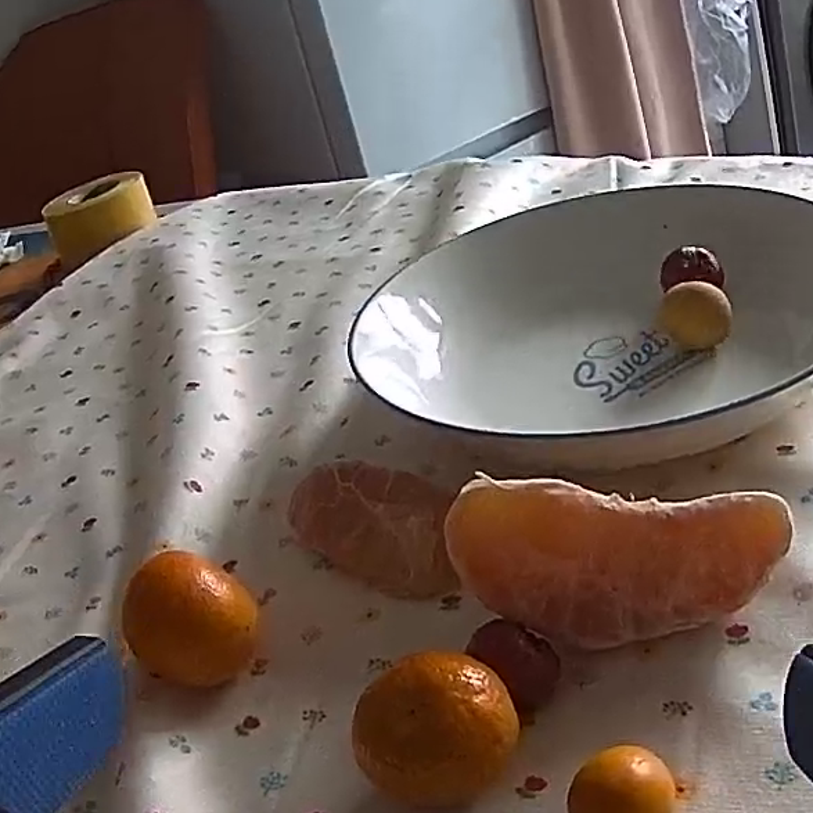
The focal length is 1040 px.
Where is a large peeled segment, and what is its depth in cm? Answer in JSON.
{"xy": [592, 571], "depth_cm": 26.9}
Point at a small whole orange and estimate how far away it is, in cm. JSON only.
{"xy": [183, 614], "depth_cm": 28.5}
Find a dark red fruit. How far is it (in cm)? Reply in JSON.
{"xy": [691, 263], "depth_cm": 41.7}
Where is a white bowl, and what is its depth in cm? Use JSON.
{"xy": [522, 340], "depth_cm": 43.8}
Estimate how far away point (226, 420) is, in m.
0.441
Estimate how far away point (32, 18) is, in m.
1.399
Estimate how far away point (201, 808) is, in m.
0.258
